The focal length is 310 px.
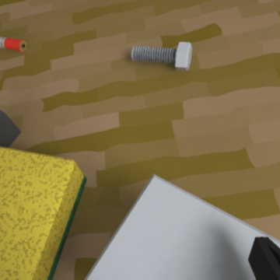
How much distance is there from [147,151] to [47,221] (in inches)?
3.19

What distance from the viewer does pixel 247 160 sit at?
0.646 feet

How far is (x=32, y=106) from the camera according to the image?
24.6 cm

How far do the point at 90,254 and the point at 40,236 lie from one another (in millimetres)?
35

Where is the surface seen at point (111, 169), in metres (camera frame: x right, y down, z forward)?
(-0.019, 0.020, 0.206)

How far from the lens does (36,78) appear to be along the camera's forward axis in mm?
262

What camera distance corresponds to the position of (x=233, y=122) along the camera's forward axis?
0.212 m

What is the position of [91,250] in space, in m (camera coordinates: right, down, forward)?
(-0.029, 0.066, 0.181)

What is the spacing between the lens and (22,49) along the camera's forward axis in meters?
0.279

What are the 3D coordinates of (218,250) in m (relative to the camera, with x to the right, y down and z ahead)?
(0.029, 0.041, 0.117)

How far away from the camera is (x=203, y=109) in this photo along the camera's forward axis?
0.725 ft

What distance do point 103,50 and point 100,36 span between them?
0.018 m

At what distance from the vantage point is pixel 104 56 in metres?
0.263

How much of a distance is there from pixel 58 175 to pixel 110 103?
8.0 centimetres

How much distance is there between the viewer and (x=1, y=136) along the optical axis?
217mm

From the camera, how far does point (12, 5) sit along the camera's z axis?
32.6 centimetres
